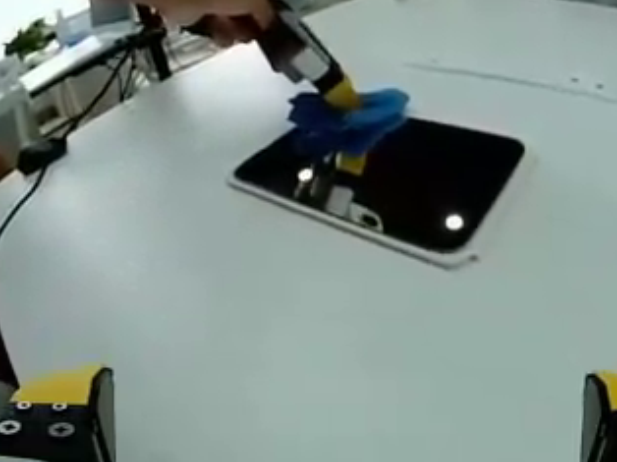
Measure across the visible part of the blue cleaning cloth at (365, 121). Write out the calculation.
Real size ≈ 11.1 cm
Endpoints: (294, 125), (405, 120)
Size in the image = √((405 − 294)² + (125 − 120)²) = 111 px
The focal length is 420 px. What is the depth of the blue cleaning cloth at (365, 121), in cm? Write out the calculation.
Distance = focal length × real size ÷ size in the image = 420 × 11.1 ÷ 111 = 42.0 cm
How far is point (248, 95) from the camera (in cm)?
58.6
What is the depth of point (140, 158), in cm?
48.4
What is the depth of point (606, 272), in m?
0.209
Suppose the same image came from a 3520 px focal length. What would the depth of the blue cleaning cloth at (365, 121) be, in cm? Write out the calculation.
Distance = focal length × real size ÷ size in the image = 3520 × 11.1 ÷ 111 = 352.0 cm
